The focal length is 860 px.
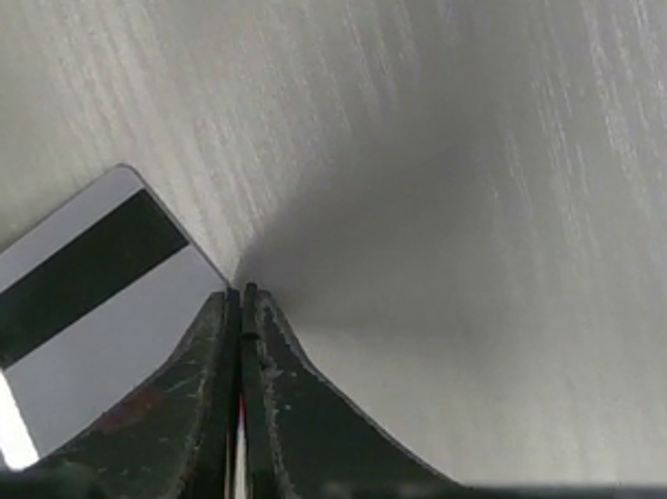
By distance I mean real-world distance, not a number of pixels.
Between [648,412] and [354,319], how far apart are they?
4.9 cm

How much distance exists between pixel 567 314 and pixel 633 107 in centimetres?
3.5

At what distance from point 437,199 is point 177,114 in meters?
0.04

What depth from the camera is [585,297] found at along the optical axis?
13.4 centimetres

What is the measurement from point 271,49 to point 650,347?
0.240 ft

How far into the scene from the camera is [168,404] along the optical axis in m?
0.09

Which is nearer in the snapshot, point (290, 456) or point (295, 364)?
point (290, 456)

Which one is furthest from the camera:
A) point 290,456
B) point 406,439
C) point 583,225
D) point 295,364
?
point 406,439

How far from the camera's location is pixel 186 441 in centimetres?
8.4

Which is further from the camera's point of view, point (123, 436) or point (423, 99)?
point (423, 99)

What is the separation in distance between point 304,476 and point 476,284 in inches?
2.69

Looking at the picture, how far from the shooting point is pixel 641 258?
0.13 metres

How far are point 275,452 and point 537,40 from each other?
6.7 cm

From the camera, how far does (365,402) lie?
15.5 cm

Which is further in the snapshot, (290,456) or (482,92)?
(482,92)

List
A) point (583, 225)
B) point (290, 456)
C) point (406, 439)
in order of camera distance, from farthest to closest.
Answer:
point (406, 439), point (583, 225), point (290, 456)

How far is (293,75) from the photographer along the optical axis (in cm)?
12.8

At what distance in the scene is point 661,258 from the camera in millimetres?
127

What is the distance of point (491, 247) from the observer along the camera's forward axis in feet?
0.44

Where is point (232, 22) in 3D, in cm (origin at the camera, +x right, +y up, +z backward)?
(-1.5, 3.4, -12.6)

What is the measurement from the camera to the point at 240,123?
5.27 inches

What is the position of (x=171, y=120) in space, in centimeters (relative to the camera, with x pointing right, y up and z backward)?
(-2.6, 2.1, -13.7)

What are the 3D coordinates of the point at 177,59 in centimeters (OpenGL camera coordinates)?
(-2.4, 3.0, -13.1)
